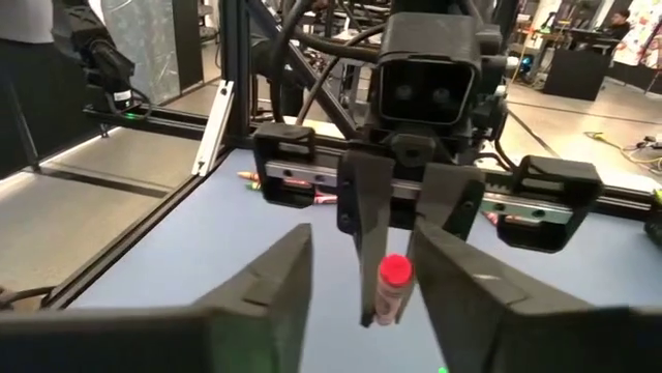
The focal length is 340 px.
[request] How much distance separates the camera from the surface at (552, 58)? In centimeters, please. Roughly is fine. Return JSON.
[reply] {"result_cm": 415}
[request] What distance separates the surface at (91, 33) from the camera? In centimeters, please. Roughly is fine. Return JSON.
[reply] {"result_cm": 51}
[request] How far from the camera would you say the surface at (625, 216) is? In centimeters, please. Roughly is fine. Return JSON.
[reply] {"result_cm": 49}
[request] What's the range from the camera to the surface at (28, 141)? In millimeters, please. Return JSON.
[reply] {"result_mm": 1754}
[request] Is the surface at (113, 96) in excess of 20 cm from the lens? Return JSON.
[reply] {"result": true}
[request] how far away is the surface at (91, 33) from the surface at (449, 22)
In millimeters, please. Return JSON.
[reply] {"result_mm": 567}
